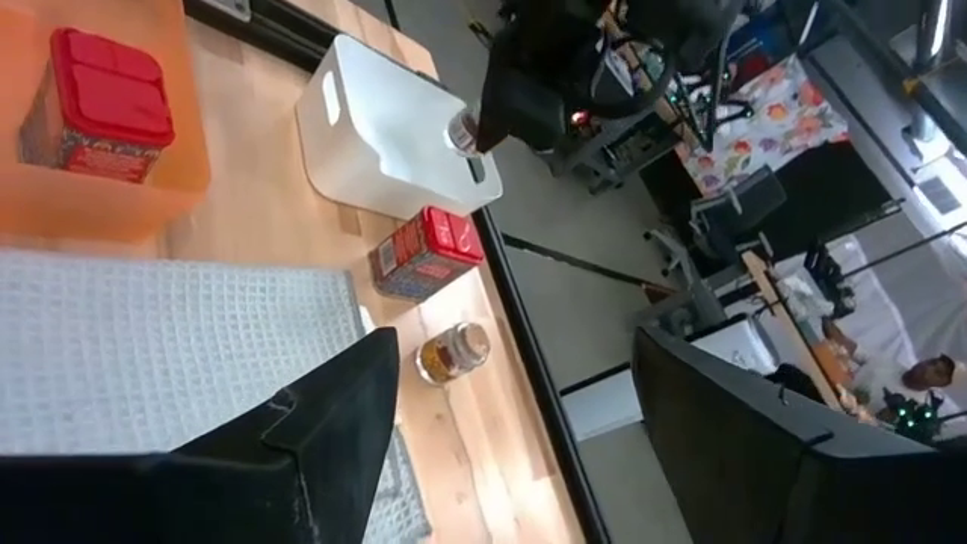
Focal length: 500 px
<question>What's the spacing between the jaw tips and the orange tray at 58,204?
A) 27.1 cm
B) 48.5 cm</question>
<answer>A)</answer>
